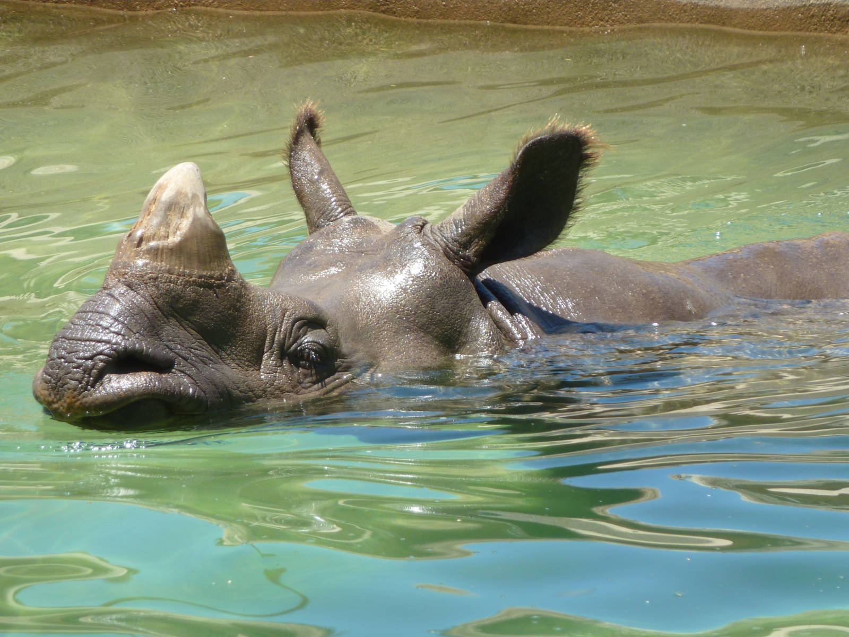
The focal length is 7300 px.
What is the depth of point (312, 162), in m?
10.060
